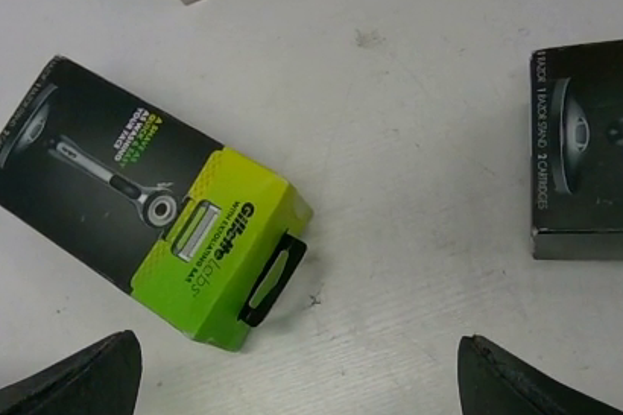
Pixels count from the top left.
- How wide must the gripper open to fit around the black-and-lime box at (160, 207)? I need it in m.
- 0.094 meters
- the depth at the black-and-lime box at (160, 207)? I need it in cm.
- 32.6 centimeters
